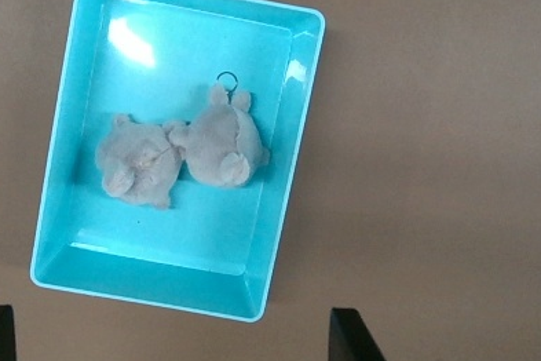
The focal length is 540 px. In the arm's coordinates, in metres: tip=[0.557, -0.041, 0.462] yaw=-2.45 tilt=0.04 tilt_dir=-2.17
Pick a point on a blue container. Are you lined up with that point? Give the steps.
Blue container: pixel (68, 145)
Going straight down, the gripper lands at: (182, 163)
Gap right in the image ≈ -0.123 m
Gap up in the image ≈ 0.024 m
Image right, in the arm's axes = (cos(yaw), sin(yaw)) = (cos(-2.45), sin(-2.45)) = (-0.770, -0.638)
Image up, in the arm's axes = (-sin(yaw), cos(yaw)) = (0.638, -0.770)
Move = gap right · image right + gap up · image up = -0.123 · (-0.770, -0.638) + 0.024 · (0.638, -0.770) = (0.110, 0.060) m
Goal = tip + move = (0.557, -0.041) + (0.110, 0.060) = (0.667, 0.019) m
Length of the move = √(0.110² + 0.060²) = 0.125 m
Lined up (within 0.02 m)? 0.125 ≥ 0.02, so no
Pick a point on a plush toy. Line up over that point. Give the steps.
Plush toy: pixel (222, 141)
Going straight down, the gripper lands at: (182, 163)
Gap right in the image ≈ 0.043 m
Gap up in the image ≈ 0.027 m
Image right, in the arm's axes = (cos(yaw), sin(yaw)) = (cos(-2.45), sin(-2.45)) = (-0.770, -0.638)
Image up, in the arm's axes = (-sin(yaw), cos(yaw)) = (0.638, -0.770)
Move = gap right · image right + gap up · image up = 0.043 · (-0.770, -0.638) + 0.027 · (0.638, -0.770) = (-0.016, -0.048) m
Goal = tip + move = (0.557, -0.041) + (-0.016, -0.048) = (0.541, -0.089) m
Length of the move = √((-0.016)² + (-0.048)²) = 0.051 m
Lined up before moving (within 0.02 m)? 0.051 ≥ 0.02, so no
